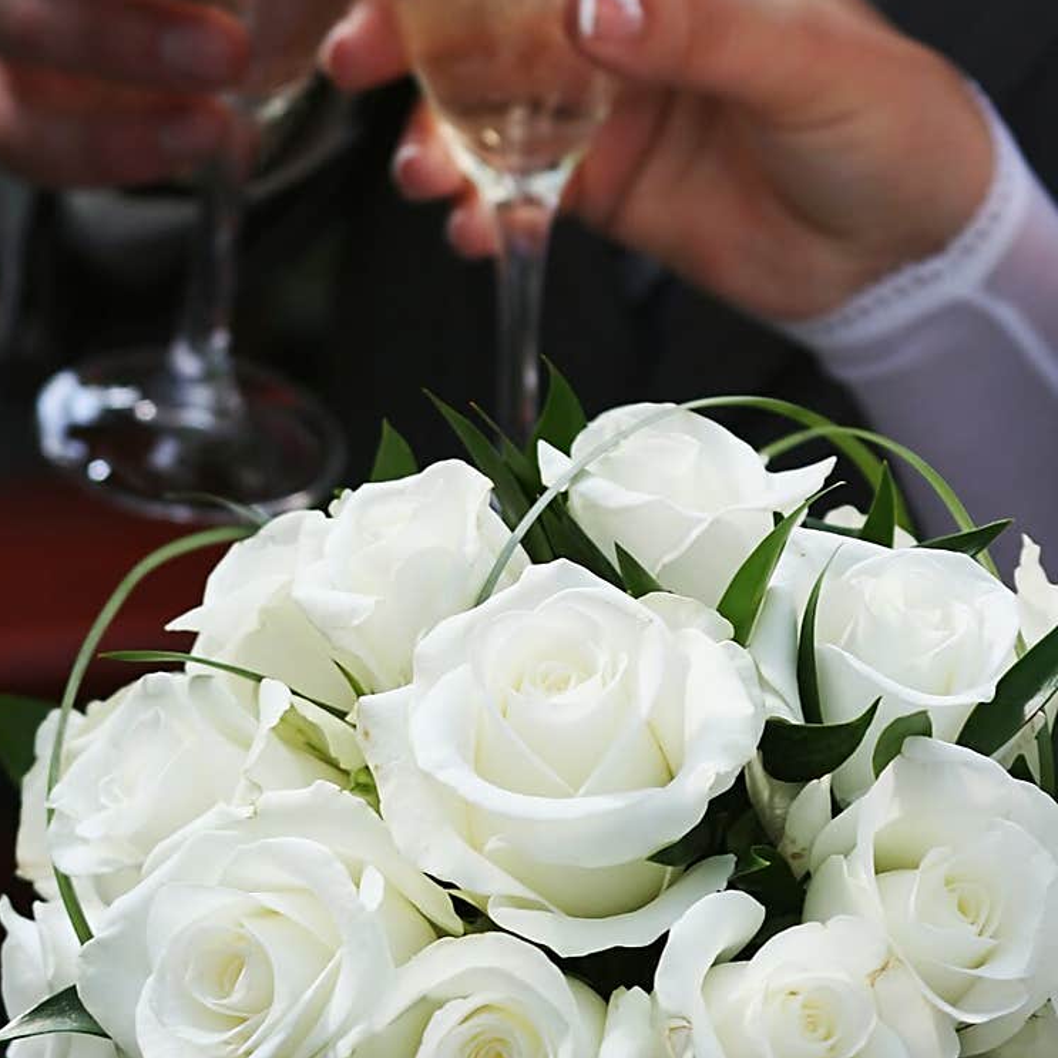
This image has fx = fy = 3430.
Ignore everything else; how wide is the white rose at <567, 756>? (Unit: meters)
about 0.052 meters
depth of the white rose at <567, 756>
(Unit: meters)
about 0.470 meters
